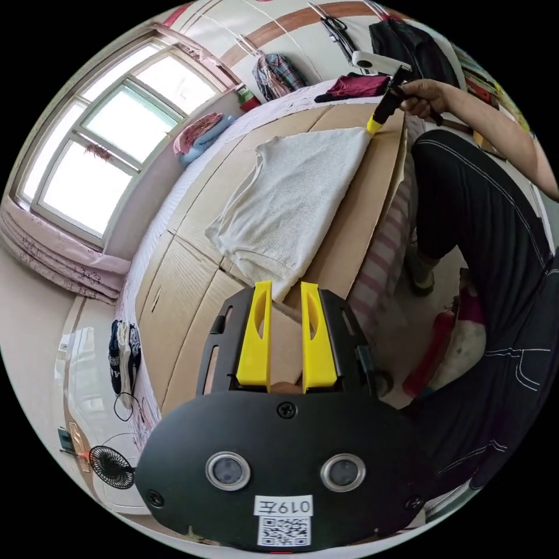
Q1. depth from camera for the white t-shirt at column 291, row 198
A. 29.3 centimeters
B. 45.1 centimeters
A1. A

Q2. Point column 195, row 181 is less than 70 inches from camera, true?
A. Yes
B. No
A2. A

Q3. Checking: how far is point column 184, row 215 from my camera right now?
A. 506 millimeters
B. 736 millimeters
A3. B

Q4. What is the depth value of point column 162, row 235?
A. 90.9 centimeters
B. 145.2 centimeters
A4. A

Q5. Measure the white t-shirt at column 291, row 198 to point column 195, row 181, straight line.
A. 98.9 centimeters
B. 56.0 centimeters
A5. A

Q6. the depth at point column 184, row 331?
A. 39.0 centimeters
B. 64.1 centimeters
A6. A

